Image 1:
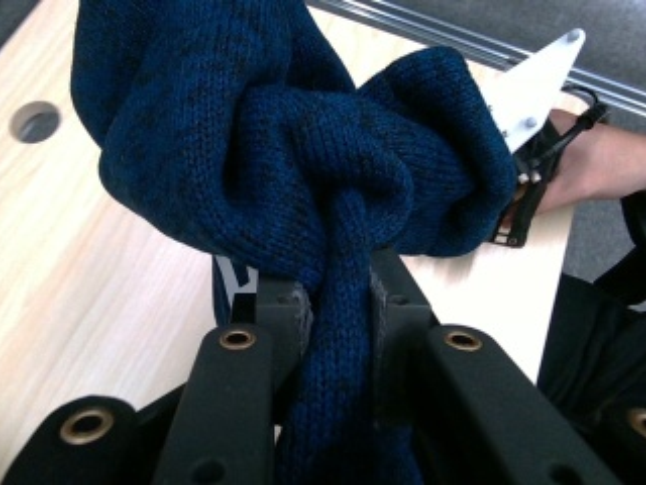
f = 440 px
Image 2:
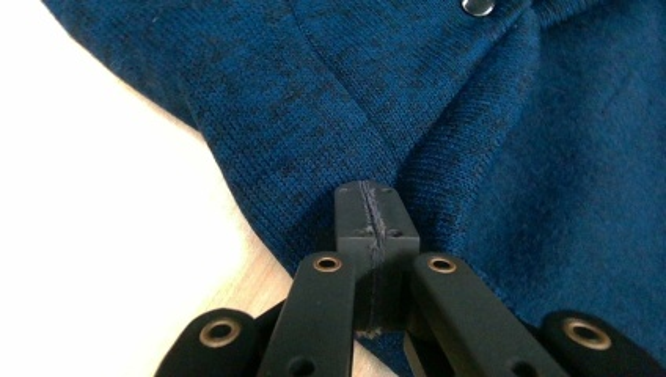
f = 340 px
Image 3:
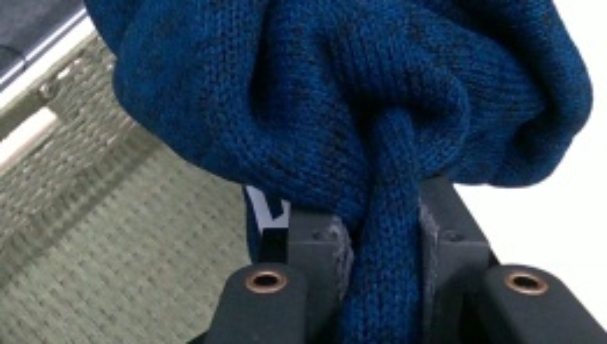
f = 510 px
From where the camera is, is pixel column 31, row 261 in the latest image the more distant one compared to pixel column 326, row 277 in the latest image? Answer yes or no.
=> yes
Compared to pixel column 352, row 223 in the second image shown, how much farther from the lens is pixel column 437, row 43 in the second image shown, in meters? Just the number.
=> 0.044
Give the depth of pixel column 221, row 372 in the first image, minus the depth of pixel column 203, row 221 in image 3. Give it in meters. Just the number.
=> -0.356
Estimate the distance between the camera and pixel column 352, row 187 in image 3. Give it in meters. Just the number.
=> 0.090
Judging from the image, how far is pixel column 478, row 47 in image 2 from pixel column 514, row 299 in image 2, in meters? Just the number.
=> 0.090
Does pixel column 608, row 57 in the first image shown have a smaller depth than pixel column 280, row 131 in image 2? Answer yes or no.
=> no
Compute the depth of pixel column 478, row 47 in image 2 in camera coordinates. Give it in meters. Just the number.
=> 0.128
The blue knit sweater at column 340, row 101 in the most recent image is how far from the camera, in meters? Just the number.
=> 0.092
